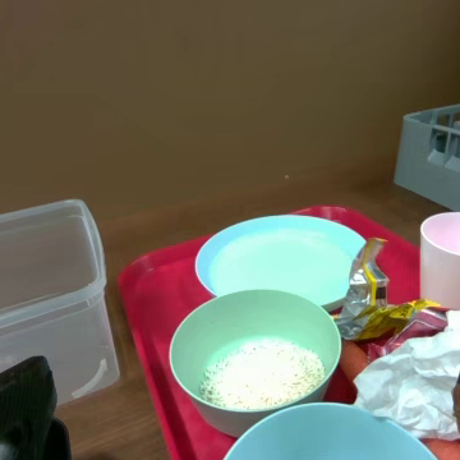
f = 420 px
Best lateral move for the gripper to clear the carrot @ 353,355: left.
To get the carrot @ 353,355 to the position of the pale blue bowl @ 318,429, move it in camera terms 1.4 inches left, 0.9 inches down and 2.6 inches back.
